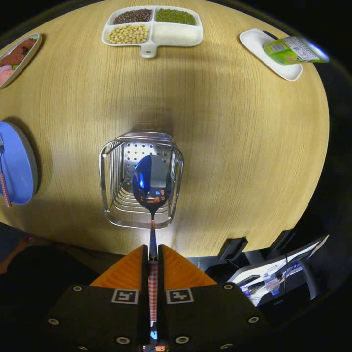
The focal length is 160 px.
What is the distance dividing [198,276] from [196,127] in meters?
0.207

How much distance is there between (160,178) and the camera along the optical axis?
0.150 m

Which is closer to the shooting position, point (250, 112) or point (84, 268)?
point (250, 112)

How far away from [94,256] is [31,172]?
0.276m

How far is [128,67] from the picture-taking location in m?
0.174

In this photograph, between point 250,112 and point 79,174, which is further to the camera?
point 79,174

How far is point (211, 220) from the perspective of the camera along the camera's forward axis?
0.963ft

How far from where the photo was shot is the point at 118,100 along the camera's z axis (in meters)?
0.196

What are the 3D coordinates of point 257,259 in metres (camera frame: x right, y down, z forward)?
(0.280, 0.303, 0.408)

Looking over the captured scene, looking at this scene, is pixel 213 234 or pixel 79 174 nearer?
pixel 79 174

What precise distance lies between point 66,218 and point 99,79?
32.0 cm

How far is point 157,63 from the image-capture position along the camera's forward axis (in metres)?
0.175

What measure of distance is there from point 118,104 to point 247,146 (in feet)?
0.688

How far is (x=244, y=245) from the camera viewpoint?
0.314 m

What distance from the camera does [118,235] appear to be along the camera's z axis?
304mm

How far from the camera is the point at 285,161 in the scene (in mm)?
255

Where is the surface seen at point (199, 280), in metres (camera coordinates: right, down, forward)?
(0.018, 0.074, 0.079)
